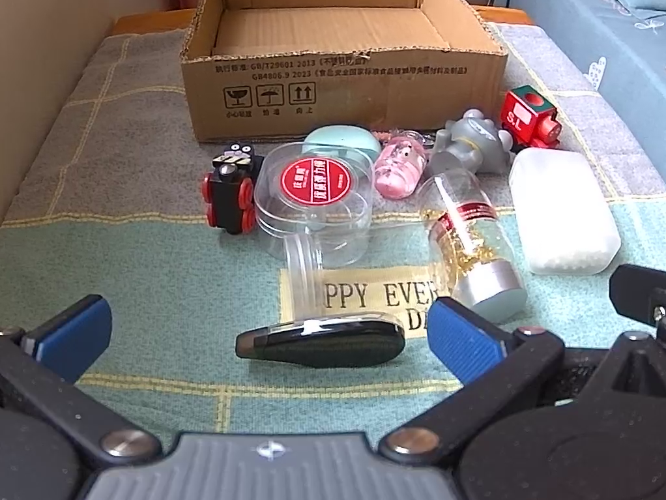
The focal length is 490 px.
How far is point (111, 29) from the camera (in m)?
0.600
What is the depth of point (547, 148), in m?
0.312
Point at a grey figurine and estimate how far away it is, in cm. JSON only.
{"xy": [468, 141], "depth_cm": 33.5}
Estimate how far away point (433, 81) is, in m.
0.355
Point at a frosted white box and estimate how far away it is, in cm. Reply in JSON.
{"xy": [563, 210], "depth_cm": 26.8}
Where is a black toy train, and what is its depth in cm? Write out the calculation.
Position in the image: (229, 189)
Opposite edges: (225, 232), (236, 143)
Span in pixels = √((236 − 225)² + (232 − 143)²) = 90 px
Actual span ≈ 5.8 cm
Depth = focal length × actual span / span in pixels = 490 × 5.8 / 90 = 31.6 cm
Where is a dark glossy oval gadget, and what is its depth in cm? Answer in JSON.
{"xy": [321, 341], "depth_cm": 23.0}
